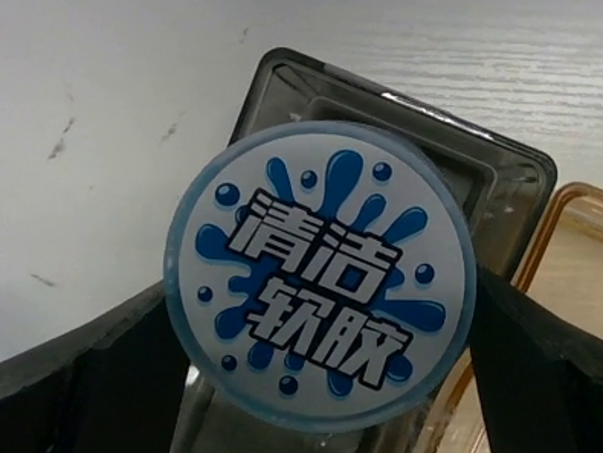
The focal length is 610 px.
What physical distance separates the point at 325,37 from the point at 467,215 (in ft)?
0.326

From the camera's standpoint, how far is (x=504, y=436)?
0.115 meters

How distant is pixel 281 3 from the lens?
214 mm

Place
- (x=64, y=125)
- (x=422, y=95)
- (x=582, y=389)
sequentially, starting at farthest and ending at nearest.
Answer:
1. (x=64, y=125)
2. (x=422, y=95)
3. (x=582, y=389)

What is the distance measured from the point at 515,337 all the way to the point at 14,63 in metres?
0.209

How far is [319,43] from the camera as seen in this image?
213 mm

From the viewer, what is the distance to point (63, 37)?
8.97 inches

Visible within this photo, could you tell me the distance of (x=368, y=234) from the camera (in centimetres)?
11.8

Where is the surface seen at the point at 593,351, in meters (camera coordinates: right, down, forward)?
(0.044, 0.019, 0.089)

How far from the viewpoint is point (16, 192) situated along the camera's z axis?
23.5 centimetres

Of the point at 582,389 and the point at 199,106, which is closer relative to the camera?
the point at 582,389

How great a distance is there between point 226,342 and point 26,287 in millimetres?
146

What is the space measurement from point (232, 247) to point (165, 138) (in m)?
0.116

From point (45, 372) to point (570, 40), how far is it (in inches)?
7.50

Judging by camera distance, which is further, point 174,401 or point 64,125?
point 64,125

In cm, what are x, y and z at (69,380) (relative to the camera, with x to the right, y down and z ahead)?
(-3.3, 2.2, 8.9)

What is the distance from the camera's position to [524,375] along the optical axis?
10.0 cm

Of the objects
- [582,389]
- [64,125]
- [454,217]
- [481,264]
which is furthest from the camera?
[64,125]

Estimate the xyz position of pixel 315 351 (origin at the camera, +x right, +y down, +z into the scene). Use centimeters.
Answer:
(0.3, 2.5, 12.0)

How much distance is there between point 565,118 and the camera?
202 mm

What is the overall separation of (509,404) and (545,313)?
0.061 ft

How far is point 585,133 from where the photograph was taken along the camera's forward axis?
201mm

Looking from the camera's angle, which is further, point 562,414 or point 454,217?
point 454,217
